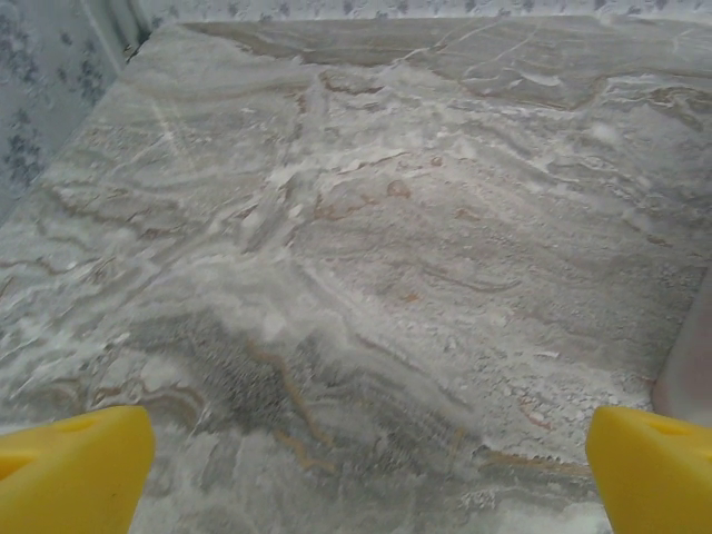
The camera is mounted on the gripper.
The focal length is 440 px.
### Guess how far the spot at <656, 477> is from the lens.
0.072 m.

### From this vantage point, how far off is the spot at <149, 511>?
0.162 m.

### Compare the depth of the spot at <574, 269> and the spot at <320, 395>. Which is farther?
The spot at <574, 269>.

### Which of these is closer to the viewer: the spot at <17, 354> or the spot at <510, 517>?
The spot at <510, 517>.

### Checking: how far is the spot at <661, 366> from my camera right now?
0.183 m.

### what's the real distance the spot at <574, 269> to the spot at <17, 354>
0.273 m.

